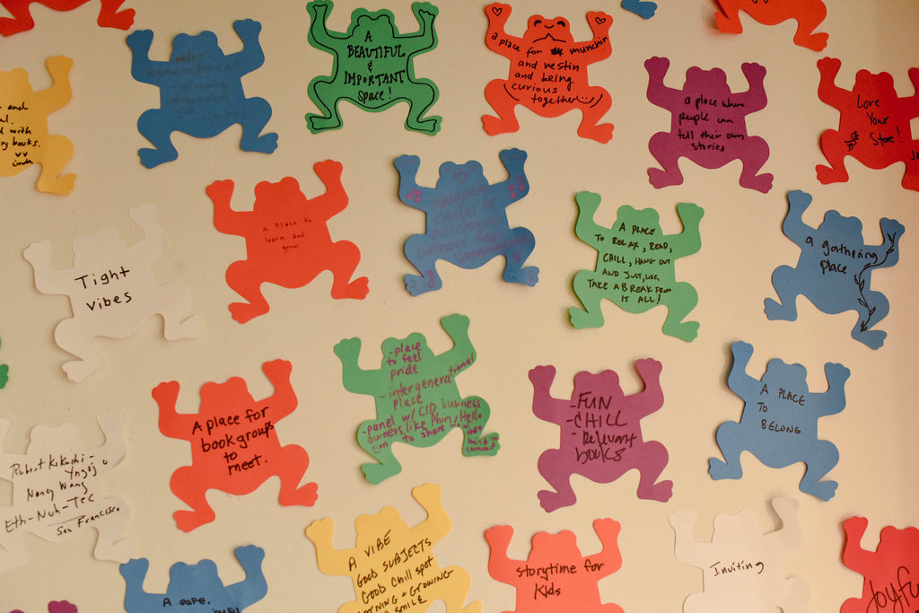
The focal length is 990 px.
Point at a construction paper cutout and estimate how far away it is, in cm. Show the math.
Pixel: (111, 291)
Edges: (54, 329), (178, 281)
Span in the image = sqrt((178 - 54)^2 + (329 - 281)^2) = 133 px
True span ≈ 10.7 cm
Depth = focal length * true span / span in the image = 990 * 10.7 / 133 = 79.6 cm
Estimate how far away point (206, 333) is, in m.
0.81
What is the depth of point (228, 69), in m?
0.83
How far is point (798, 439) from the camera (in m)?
0.90
